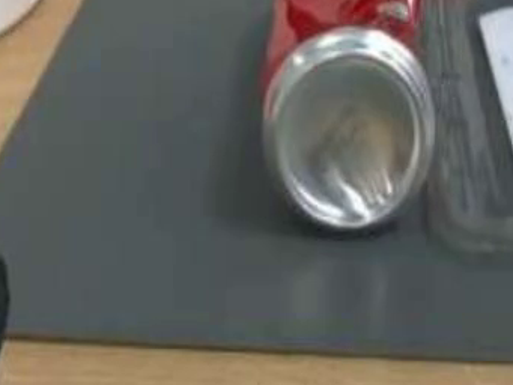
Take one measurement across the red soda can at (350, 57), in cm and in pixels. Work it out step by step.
Actual size ~ 4.9 cm
Edge pixels: (267, 57), (417, 57)
Apparent size = 417 - 267 = 150 px
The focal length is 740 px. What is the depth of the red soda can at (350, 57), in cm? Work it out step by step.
Distance from the camera = focal length * actual size / apparent size = 740 * 4.9 / 150 = 24.2 cm
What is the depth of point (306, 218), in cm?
25.7
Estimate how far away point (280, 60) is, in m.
0.239
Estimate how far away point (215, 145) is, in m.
0.293
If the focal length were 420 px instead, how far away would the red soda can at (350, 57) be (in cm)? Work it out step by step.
Distance from the camera = focal length * actual size / apparent size = 420 * 4.9 / 150 = 13.7 cm
